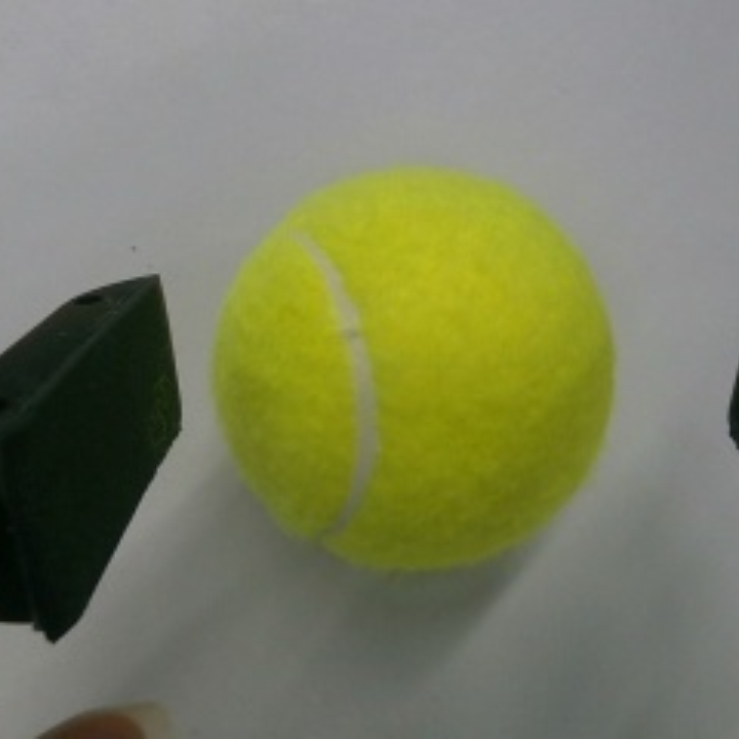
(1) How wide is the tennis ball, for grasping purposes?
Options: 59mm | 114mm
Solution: 59mm
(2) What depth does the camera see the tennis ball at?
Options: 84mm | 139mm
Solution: 84mm
